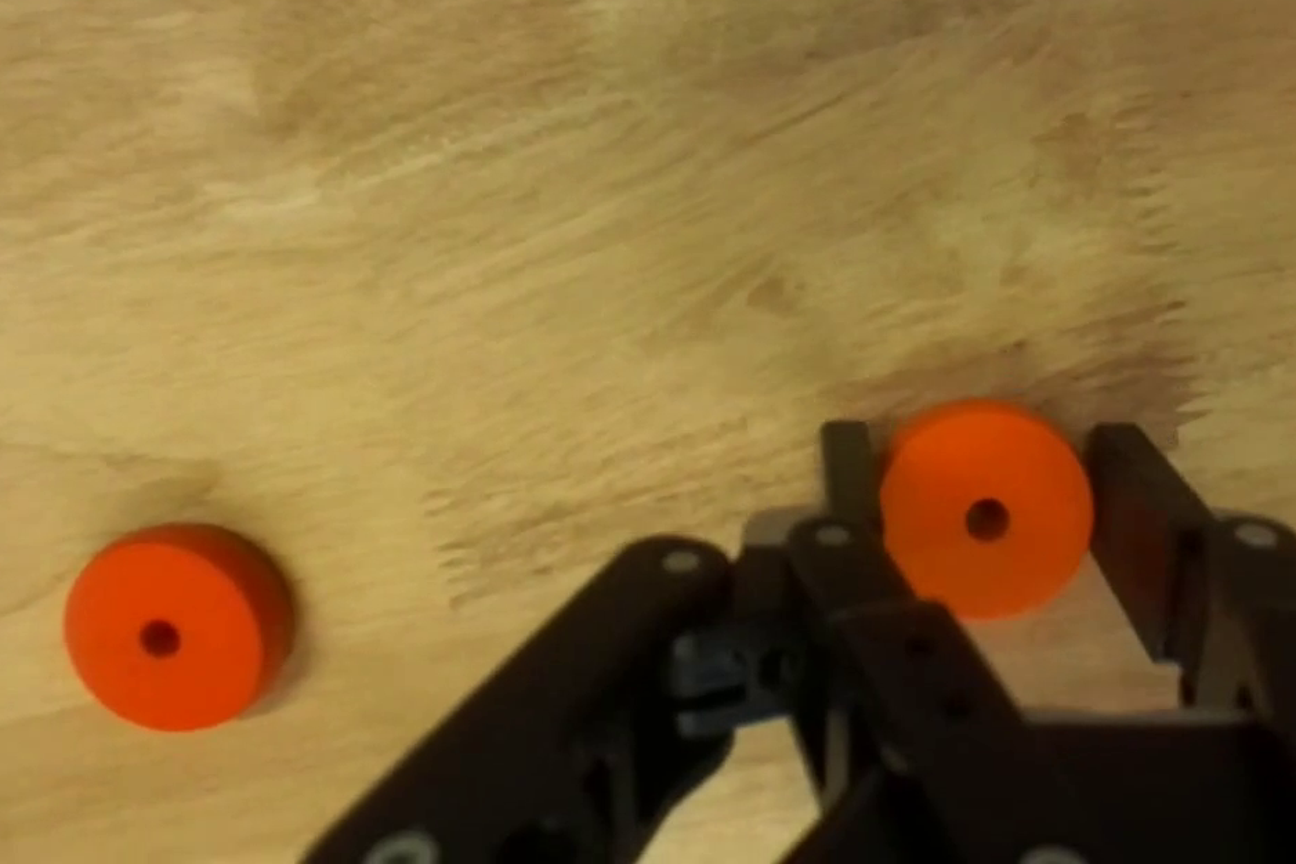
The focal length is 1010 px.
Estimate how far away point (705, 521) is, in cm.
18.1
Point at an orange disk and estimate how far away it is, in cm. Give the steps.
Pixel: (180, 606)
Endpoints: (178, 524), (178, 730)
Size in pixels = 730 - 524 = 206 px
Physical size ≈ 3.8 cm
Depth = focal length * physical size / size in pixels = 1010 * 3.8 / 206 = 18.6 cm
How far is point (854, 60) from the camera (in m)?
0.165
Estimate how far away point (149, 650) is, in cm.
18.0
